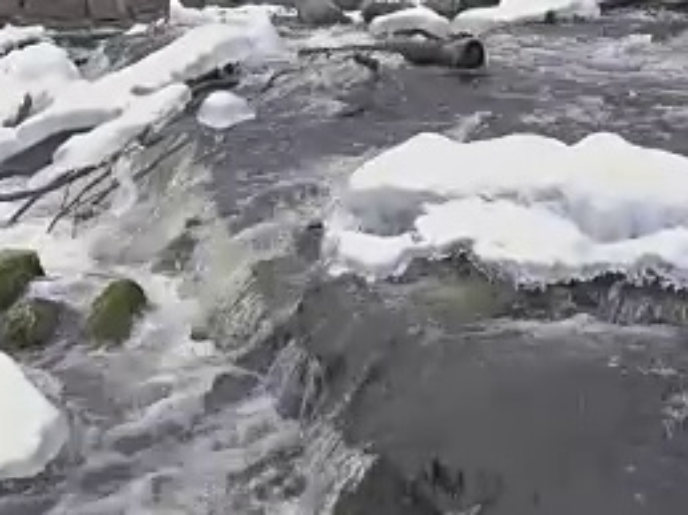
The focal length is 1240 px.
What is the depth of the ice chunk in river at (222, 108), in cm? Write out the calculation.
Edges: (196, 110), (256, 110)
Real size ≈ 38.6 cm
Size in pixels = 256 - 196 = 60 px
Distance from the camera = focal length × real size / size in pixels = 1240 × 38.6 / 60 = 797.7 cm
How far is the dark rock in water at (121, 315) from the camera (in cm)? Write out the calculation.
Edges: (134, 280), (96, 341)
Real size ≈ 32.4 cm
Size in pixels = √((134 - 96)² + (341 - 280)²) = 72 px
Distance from the camera = focal length × real size / size in pixels = 1240 × 32.4 / 72 = 558.0 cm
